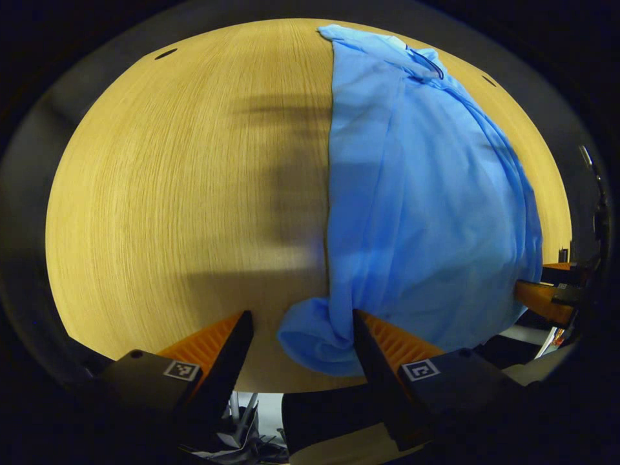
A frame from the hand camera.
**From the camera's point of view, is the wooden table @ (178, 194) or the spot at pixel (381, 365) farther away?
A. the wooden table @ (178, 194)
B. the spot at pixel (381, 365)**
A

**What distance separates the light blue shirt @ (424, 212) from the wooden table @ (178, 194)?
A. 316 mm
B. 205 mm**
B

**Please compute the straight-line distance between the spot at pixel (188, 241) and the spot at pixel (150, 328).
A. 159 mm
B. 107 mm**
B

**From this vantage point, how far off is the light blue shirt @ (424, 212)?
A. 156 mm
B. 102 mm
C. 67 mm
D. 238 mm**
A

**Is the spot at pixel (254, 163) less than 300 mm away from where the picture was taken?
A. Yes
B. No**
A

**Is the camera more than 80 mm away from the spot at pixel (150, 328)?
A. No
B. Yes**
B

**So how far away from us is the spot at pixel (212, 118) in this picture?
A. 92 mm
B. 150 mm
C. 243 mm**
B

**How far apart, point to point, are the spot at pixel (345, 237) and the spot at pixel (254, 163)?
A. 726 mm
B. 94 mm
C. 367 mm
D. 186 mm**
B

